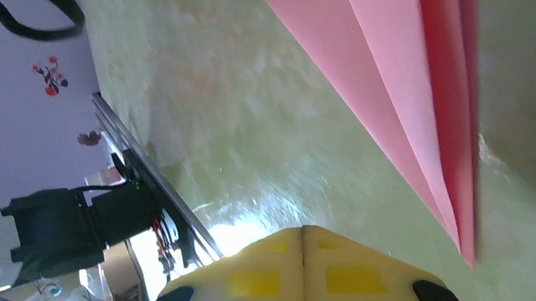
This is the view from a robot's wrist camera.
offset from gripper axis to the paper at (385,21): Right by 28 mm, up by 48 mm
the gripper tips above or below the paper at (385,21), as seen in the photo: Below
